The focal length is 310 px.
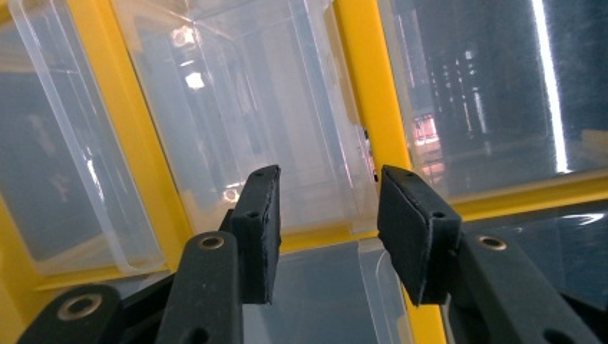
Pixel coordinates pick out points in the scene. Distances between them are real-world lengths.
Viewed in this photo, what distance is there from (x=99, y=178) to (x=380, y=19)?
4.31 inches

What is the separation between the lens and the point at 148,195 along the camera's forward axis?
114 mm

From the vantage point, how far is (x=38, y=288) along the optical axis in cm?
15.3

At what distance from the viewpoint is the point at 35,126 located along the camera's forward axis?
5.50 inches

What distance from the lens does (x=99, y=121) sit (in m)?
0.120

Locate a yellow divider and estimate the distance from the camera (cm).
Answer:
(366, 86), 10.2 cm

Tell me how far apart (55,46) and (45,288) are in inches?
4.59

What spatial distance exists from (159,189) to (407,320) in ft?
0.329

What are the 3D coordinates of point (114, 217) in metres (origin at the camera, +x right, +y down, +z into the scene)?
(-0.069, 0.017, 0.113)

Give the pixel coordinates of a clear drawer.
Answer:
[244,108]

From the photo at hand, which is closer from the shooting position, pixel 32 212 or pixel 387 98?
pixel 387 98

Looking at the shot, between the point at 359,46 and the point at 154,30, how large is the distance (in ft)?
0.264

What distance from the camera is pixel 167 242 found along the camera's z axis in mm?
114

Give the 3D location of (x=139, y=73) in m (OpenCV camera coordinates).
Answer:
(-0.065, -0.039, 0.123)

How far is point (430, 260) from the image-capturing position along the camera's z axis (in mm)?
70

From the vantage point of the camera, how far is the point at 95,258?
0.488 feet

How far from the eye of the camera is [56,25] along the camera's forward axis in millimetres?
113

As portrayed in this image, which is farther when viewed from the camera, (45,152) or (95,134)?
(45,152)
